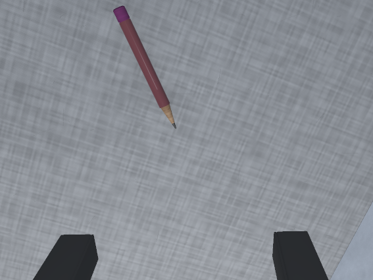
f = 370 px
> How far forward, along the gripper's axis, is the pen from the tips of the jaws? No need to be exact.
226 mm
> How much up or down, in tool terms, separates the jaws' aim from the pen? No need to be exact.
Up 3 mm
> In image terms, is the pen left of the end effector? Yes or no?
Yes
